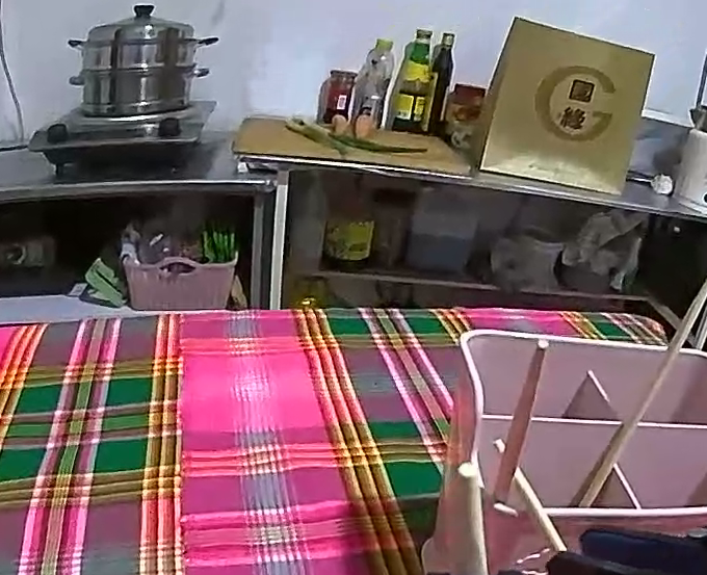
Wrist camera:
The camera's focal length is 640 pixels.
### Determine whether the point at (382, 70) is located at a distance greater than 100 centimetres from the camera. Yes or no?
yes

